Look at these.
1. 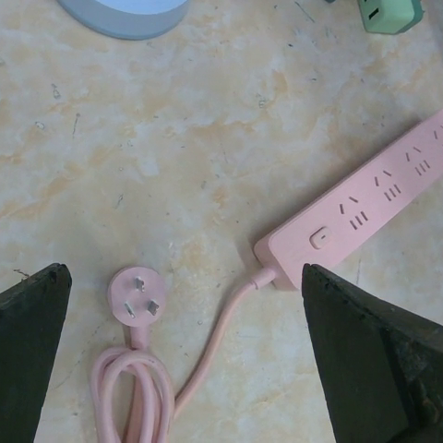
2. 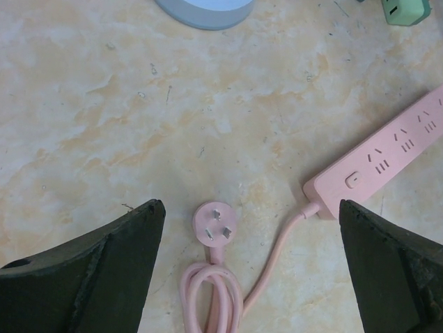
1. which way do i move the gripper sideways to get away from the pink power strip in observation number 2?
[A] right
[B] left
[B] left
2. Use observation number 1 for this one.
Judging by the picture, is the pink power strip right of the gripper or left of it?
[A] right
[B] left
[A] right
